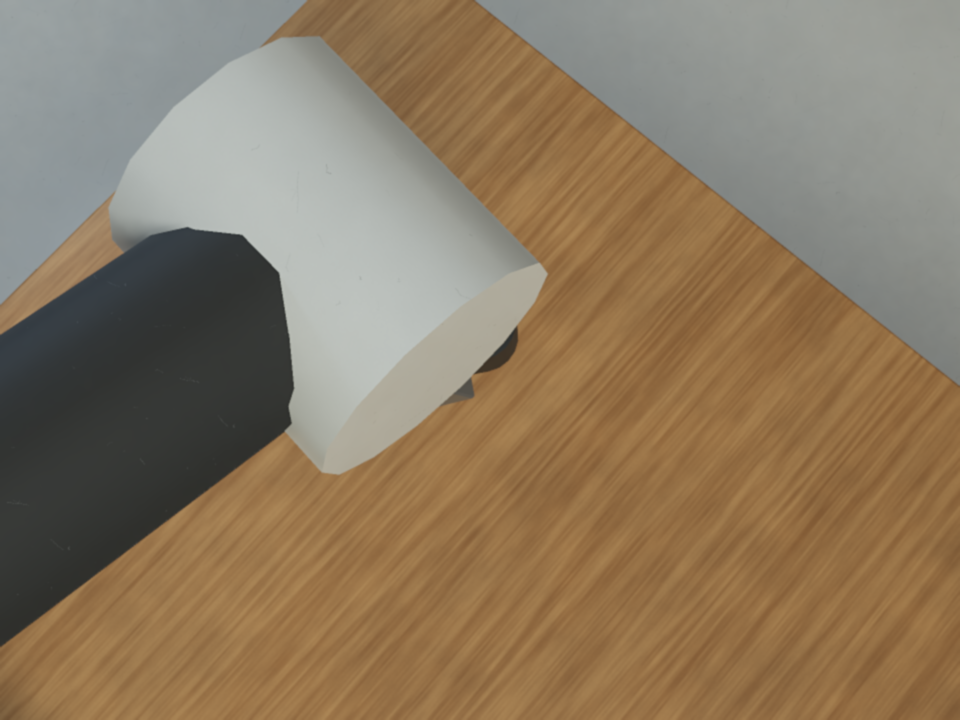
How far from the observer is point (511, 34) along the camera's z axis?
43.25 inches

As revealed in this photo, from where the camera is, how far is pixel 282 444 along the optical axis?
1017mm

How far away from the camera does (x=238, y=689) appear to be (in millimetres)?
975

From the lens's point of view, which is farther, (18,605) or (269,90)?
(269,90)

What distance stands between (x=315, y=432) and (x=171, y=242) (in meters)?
0.08

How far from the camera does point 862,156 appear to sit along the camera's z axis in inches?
68.30

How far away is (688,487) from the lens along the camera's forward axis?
101.3cm

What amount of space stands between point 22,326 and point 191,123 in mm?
84

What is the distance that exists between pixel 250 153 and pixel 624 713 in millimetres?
590

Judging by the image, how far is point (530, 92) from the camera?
1.09 m

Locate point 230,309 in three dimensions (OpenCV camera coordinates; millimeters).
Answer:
(-78, -16, 476)

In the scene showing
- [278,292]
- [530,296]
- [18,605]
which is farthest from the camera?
[530,296]

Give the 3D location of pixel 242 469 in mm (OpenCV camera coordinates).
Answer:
(-158, 73, 1013)

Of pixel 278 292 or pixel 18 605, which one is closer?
pixel 18 605

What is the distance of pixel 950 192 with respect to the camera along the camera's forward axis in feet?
5.66

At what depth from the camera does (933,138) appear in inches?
68.57

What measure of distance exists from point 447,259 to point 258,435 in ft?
0.28

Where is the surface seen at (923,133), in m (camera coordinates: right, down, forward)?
(0.508, -0.260, 1.743)

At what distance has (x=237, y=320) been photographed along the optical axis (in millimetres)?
477

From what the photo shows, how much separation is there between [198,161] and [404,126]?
73 millimetres

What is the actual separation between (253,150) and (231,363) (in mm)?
70

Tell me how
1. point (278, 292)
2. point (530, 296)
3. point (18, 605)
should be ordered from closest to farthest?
point (18, 605) < point (278, 292) < point (530, 296)
